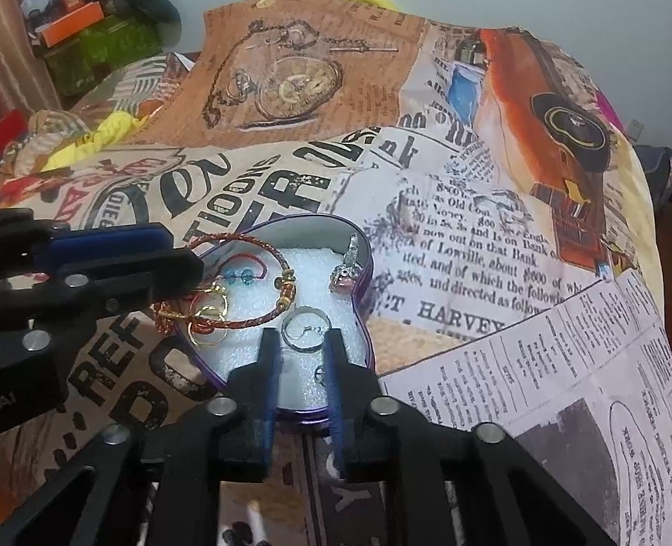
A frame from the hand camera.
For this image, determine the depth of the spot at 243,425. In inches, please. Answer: Roughly 2.9 in from the viewpoint.
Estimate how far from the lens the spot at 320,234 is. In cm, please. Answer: Close to 17.6 cm.
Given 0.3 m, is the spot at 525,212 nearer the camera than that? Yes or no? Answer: Yes
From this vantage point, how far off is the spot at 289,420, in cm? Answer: Depth: 12.1 cm.
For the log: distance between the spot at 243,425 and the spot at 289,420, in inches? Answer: approx 2.0 in
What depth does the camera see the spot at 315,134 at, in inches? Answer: Somewhere near 15.1 in.
